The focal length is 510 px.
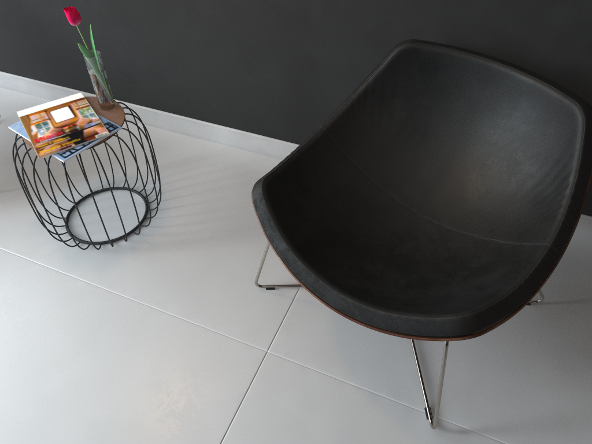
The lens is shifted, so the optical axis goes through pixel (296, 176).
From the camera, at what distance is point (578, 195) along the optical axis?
49.7 inches

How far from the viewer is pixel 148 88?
2291 mm

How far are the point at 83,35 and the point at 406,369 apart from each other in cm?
189

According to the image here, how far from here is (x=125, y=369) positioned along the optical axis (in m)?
1.50

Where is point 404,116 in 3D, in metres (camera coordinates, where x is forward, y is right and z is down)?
(1.62, 0.35, -0.19)

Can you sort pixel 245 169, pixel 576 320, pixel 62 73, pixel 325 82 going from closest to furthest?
pixel 576 320 < pixel 325 82 < pixel 245 169 < pixel 62 73

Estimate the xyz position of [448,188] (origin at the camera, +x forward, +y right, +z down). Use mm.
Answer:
(1551, 463, 36)

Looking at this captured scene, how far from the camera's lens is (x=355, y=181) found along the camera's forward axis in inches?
62.9

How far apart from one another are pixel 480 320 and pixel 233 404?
73 centimetres

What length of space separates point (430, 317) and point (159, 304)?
93cm

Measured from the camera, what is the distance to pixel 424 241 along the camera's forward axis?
148cm

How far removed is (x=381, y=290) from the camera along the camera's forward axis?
51.2 inches

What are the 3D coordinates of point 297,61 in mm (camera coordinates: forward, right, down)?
(1891, 5, -425)

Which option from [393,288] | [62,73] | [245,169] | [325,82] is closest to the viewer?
[393,288]

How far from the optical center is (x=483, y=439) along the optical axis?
1335 mm

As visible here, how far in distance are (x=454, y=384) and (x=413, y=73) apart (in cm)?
92

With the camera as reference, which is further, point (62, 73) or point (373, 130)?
point (62, 73)

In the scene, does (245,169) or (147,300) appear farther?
(245,169)

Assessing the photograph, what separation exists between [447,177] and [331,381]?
2.27ft

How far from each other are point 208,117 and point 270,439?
1.36 metres

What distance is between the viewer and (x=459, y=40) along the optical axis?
63.2 inches

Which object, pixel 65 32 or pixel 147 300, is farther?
pixel 65 32

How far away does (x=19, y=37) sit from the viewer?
243 cm
